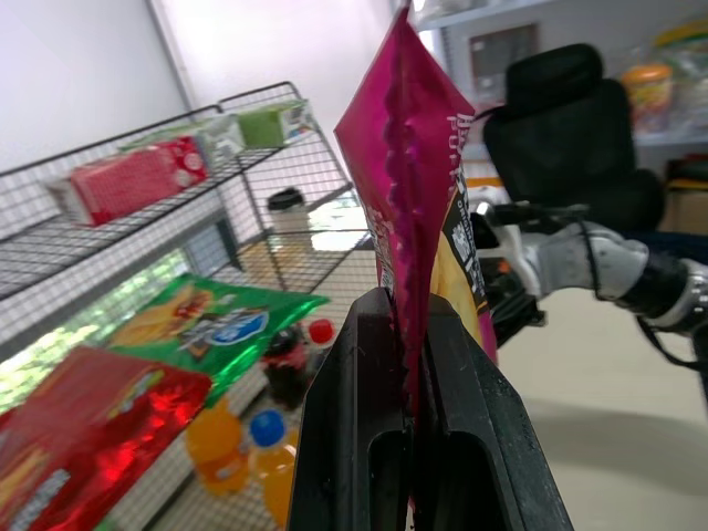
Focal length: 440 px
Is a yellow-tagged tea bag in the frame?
Nope

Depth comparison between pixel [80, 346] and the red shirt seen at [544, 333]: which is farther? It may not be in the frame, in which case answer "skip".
skip

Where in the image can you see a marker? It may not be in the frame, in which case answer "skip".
skip

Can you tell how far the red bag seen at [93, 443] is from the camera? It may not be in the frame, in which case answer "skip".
10.4 in

